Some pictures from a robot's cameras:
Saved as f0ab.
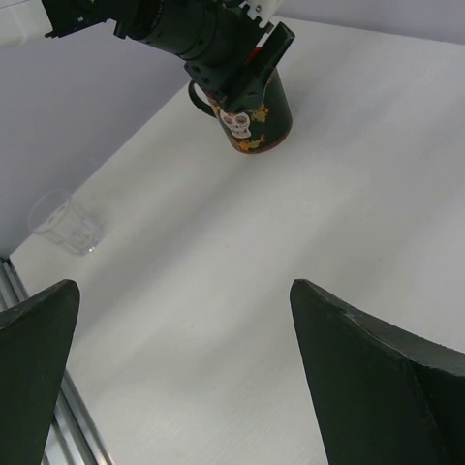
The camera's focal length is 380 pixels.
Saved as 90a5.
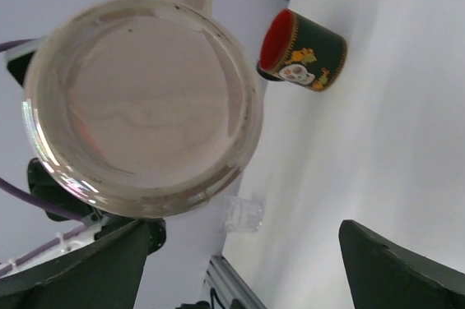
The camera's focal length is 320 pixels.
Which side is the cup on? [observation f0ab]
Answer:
left
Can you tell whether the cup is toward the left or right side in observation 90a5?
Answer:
right
